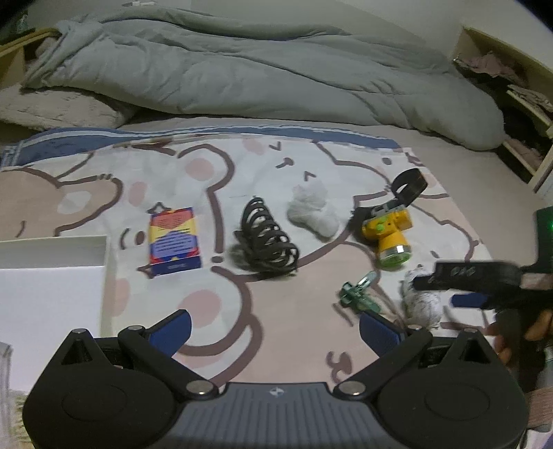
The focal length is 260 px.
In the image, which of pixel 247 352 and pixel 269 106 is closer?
pixel 247 352

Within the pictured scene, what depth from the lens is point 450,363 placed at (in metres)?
0.061

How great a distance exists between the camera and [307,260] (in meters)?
0.316

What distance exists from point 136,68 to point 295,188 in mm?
455

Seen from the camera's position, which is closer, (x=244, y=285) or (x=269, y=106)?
(x=244, y=285)

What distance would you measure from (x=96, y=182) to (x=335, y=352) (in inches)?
16.50

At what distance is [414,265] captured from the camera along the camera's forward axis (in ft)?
1.126

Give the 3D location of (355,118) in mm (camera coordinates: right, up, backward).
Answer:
(224, 377, -632)

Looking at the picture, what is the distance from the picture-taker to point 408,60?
0.756 meters

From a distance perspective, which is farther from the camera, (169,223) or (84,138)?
(84,138)

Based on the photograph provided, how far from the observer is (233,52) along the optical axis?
535mm

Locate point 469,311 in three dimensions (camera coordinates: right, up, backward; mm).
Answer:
(292, -89, -301)

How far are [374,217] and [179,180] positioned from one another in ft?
0.948

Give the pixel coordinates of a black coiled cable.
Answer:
(266,241)

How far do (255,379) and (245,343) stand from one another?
38 millimetres

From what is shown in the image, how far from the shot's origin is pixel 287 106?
564mm

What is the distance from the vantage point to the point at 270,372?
22.4 centimetres

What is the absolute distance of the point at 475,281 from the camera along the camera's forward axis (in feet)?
0.620
